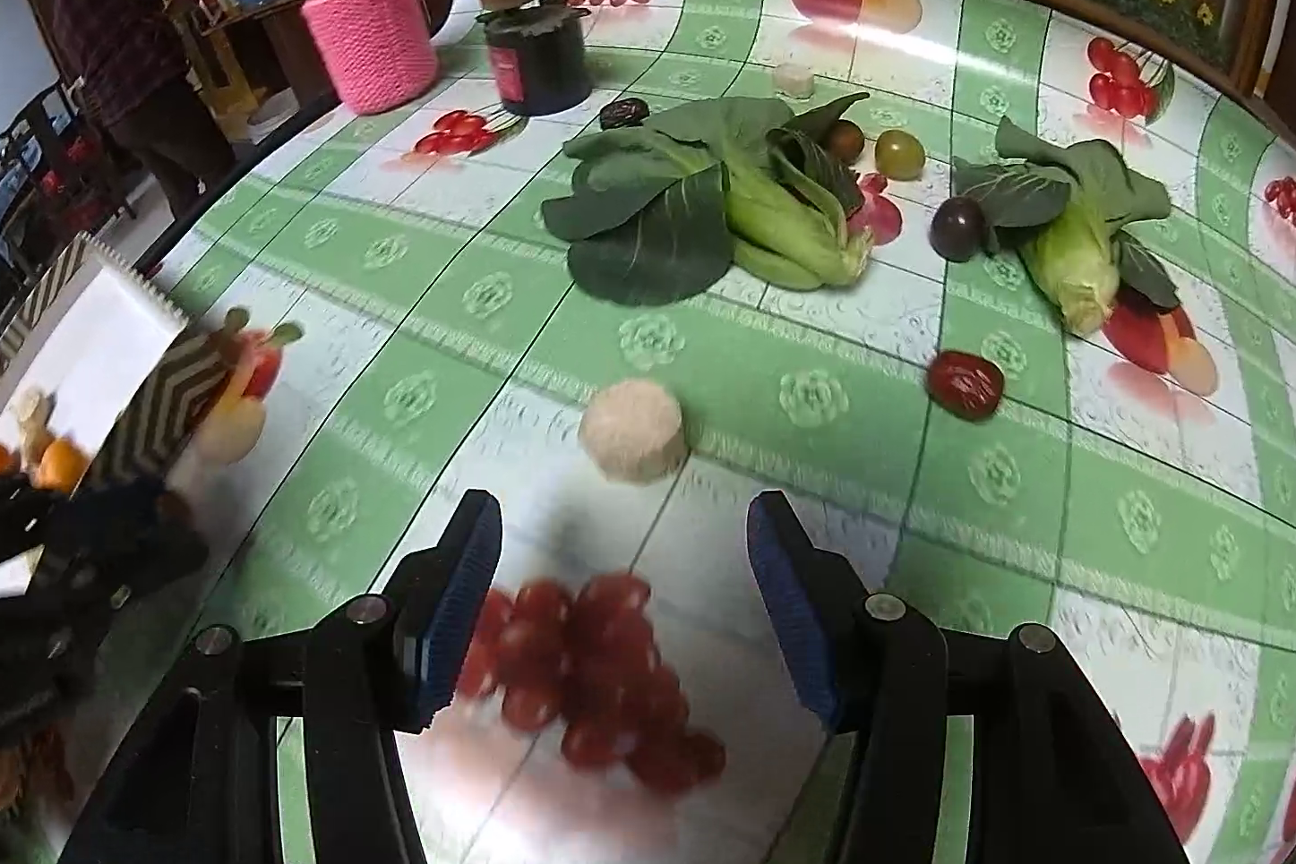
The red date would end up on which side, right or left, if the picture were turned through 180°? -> Left
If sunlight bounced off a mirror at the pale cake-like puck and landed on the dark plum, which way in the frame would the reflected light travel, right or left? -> Right
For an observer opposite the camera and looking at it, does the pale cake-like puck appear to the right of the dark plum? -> Yes
